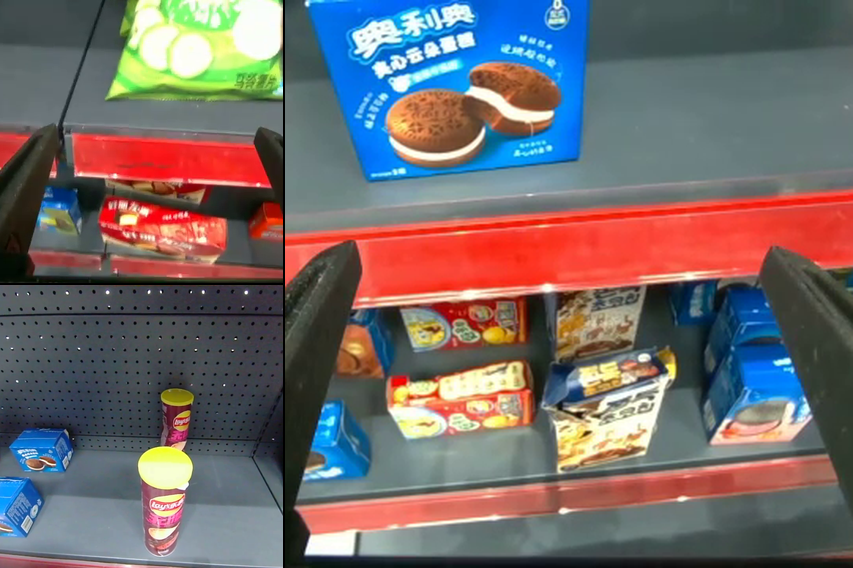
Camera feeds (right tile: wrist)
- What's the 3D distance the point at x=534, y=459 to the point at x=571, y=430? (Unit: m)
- approx 0.104 m
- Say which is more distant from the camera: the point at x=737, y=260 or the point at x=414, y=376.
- the point at x=414, y=376
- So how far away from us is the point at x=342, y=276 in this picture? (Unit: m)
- 0.110 m.
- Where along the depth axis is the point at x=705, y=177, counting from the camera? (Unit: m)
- It's roughly 0.263 m from the lens.
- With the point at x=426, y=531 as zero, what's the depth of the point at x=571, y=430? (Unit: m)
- Something like -0.121 m.
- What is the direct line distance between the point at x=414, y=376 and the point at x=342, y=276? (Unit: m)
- Roughly 0.554 m.
